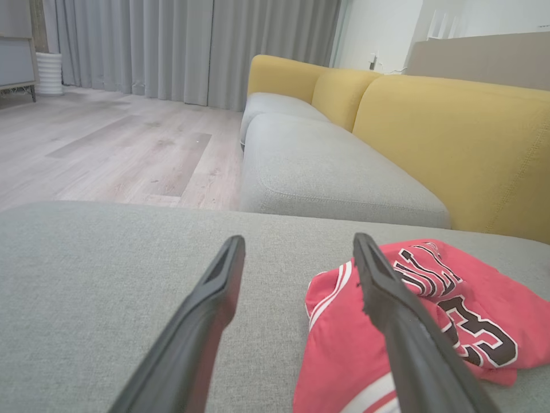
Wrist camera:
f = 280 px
which of point column 516, row 186 and point column 91, row 31 does the camera see from farther away Point column 91, row 31
Does point column 255, row 24 fall at a range of less than 5200 millimeters from the camera? Yes
distance camera point column 74, row 192
(Unit: millimeters) No need to be exact. Approximately 1180 millimeters
How far into the scene is point column 116, row 82, counting from the camera? (Unit: millimeters) No need to be exact. Approximately 3490 millimeters
Point column 341, row 164 is how far from the camera? (Unit: millimeters) No need to be exact. Approximately 828 millimeters
